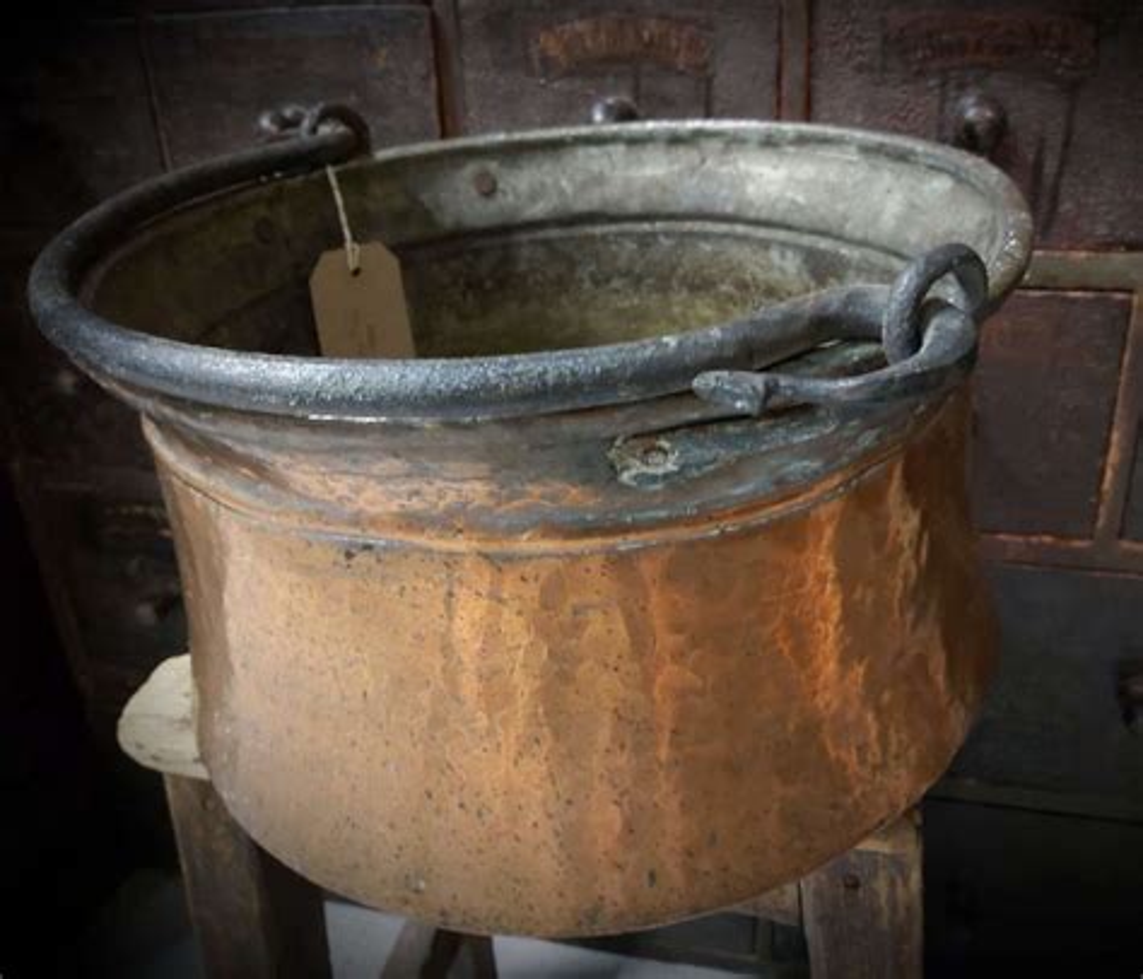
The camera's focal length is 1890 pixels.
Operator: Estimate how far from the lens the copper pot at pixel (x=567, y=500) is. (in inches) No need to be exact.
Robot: 25 in
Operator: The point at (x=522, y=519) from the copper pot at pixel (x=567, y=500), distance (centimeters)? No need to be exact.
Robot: 2 cm
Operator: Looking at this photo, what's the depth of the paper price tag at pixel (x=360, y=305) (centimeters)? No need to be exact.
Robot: 90 cm
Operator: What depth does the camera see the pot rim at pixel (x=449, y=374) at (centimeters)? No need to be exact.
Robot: 58 cm
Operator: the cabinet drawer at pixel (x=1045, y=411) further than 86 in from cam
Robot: No
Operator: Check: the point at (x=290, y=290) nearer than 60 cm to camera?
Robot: No
